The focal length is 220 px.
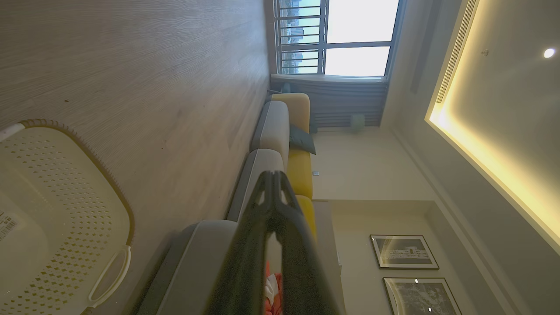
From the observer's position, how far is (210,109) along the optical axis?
1215mm

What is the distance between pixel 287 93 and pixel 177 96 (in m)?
2.529

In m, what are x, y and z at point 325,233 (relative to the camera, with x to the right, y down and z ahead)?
(0.543, 0.956, 2.425)

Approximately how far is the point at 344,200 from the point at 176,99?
2.509 meters

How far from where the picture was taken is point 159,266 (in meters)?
0.750

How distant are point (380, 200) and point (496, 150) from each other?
4.888 ft

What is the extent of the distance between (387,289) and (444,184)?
5.885 feet

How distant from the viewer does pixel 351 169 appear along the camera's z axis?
3.333m

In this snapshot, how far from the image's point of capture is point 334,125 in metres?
4.355

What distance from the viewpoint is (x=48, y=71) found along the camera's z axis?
15.96 inches

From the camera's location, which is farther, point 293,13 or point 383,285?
point 293,13

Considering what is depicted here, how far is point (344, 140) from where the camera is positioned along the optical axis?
4.025m

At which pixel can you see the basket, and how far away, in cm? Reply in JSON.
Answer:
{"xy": [57, 210], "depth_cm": 39.8}

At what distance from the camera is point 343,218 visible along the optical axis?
3.058 m

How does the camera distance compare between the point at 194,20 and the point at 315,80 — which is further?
the point at 315,80

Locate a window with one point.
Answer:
(337, 35)

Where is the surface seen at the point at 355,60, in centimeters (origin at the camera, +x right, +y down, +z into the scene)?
(154.6, -178.2, 418.6)

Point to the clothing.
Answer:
(271, 290)

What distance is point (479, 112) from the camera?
2.708 meters

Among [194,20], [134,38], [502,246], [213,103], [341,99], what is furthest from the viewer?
[341,99]
